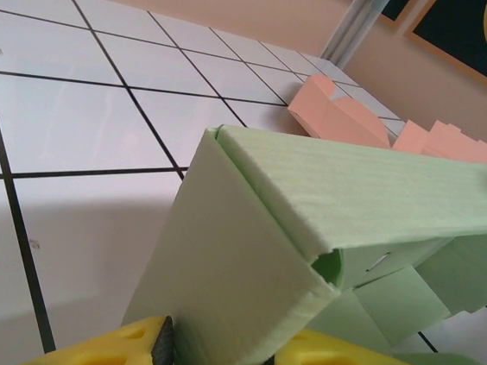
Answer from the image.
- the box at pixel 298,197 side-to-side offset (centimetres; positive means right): 1.5
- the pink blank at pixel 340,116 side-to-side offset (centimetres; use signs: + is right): 15.9
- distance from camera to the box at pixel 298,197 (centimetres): 6.1
